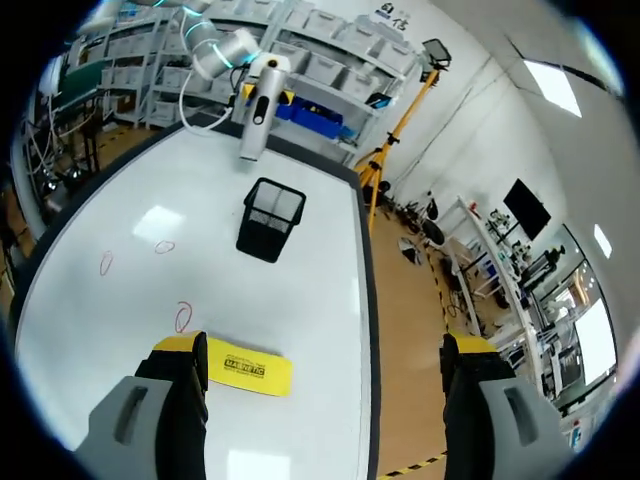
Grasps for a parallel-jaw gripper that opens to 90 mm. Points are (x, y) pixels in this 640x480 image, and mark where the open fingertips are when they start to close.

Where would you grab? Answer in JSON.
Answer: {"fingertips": [[235, 217], [295, 238]]}

